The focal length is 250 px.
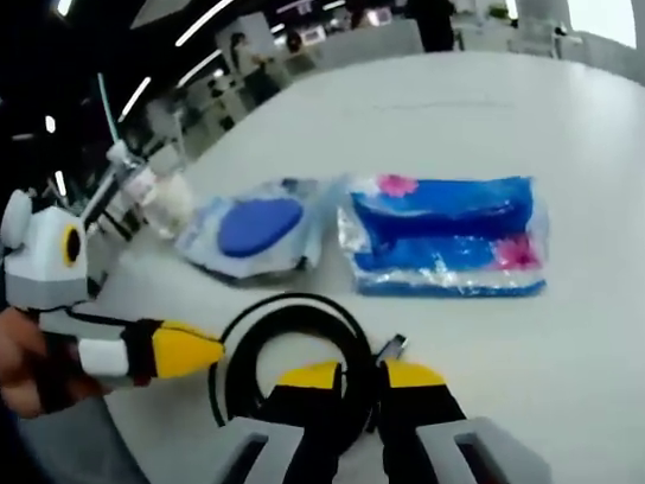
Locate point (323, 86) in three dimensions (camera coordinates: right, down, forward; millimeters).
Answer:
(-11, -485, 676)

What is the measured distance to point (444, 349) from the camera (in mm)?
114

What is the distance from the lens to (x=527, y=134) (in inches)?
7.71

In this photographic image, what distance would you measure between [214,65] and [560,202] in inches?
191.31

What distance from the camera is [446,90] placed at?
34.2cm

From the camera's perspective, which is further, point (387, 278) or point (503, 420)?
point (387, 278)

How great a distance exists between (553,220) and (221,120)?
4598 mm

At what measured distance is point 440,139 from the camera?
0.801 feet

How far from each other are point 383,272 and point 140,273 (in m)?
0.39

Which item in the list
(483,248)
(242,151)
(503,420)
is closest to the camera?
(503,420)

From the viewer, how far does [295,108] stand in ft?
1.87

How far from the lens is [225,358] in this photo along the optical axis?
166 mm

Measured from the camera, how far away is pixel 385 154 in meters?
0.26

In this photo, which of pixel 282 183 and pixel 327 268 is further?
pixel 282 183

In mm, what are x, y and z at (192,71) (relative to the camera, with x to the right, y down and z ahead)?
(-2420, -3010, 3278)

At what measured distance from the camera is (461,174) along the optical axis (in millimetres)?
194

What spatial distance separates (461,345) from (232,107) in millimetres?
4369

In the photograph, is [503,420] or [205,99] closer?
[503,420]

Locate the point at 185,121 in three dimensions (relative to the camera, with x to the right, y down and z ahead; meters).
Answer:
(-2.513, -2.139, 3.653)

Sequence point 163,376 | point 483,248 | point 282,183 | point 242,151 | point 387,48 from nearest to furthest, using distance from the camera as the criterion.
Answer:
point 163,376 → point 483,248 → point 282,183 → point 242,151 → point 387,48

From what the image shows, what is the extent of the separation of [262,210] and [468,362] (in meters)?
0.23

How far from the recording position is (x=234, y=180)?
38.2 centimetres

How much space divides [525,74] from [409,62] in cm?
37.4
